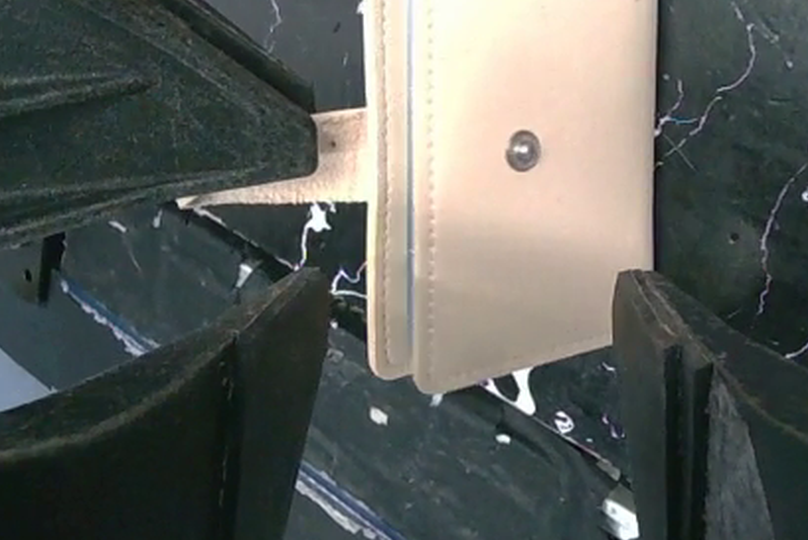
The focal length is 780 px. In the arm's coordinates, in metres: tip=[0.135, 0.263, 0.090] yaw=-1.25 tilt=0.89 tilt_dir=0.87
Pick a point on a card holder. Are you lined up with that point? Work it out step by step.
Card holder: at (498, 149)
Spot straight below the gripper: (553, 250)
Error right in the image ≈ -0.007 m
Error up in the image ≈ 0.023 m
Image right, in the arm's axes = (cos(yaw), sin(yaw)) = (cos(-1.25), sin(-1.25)) = (0.315, -0.949)
Image up, in the arm's axes = (-sin(yaw), cos(yaw)) = (0.949, 0.315)
Move = error right × image right + error up × image up = -0.007 × (0.315, -0.949) + 0.023 × (0.949, 0.315) = (0.020, 0.014) m
Goal = tip + move = (0.135, 0.263) + (0.020, 0.014) = (0.155, 0.277) m
Length of the move = √(0.020² + 0.014²) = 0.024 m
Lined up (within 0.02 m)? 0.024 ≥ 0.02, so no
